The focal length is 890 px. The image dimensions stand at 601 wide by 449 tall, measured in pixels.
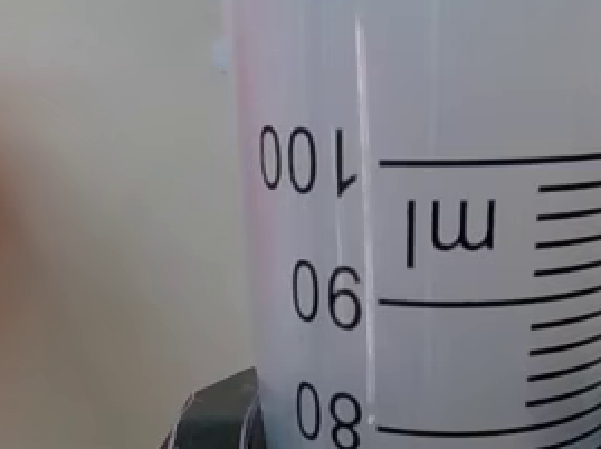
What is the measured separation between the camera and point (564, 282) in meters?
0.067

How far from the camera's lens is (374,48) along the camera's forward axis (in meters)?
0.065

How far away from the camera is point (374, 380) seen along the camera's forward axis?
67mm

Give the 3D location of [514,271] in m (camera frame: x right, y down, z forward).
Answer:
(0.016, 0.004, 0.065)

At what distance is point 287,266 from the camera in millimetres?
71

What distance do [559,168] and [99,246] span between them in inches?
3.55

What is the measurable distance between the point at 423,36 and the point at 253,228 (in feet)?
0.069

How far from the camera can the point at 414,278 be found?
0.065 m

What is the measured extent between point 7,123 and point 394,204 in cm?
9.2

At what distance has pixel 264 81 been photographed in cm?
7.0

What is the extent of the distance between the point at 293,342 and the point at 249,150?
16 mm

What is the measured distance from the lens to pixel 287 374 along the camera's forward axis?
7.2cm

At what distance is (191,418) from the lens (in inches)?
2.97

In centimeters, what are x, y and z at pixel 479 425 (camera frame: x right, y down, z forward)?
(1.4, 1.5, 6.6)

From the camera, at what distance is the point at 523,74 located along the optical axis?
0.211 feet

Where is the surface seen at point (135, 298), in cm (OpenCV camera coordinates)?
(-2.6, 1.2, 13.9)

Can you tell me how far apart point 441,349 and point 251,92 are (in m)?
0.025

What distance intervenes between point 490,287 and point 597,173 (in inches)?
0.47
